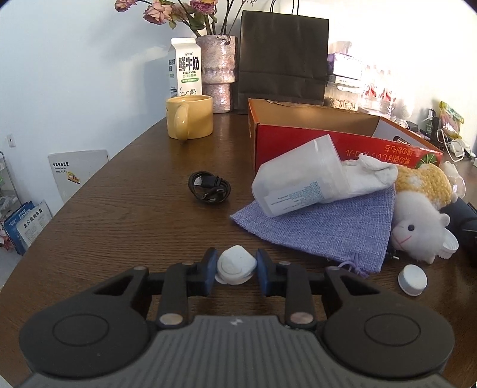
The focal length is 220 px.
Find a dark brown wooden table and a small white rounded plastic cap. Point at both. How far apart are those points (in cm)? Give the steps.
Dark brown wooden table: at (118, 209), depth ≈ 22.6 cm
Small white rounded plastic cap: at (235, 263), depth ≈ 13.8 cm
Difference across the image ≈ 13.6 cm
Depth difference = 22.6 - 13.8 = 8.8 cm
Total distance = √(difference across the image² + depth difference²) = √(13.6² + 8.8²) = 16.2 cm
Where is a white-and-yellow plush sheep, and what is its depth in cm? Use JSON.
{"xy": [420, 215], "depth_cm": 15.2}
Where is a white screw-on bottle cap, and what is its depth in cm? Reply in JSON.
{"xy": [412, 279], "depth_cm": 13.3}
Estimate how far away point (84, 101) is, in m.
0.699
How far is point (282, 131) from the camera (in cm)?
24.8
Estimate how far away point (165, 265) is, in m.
0.166
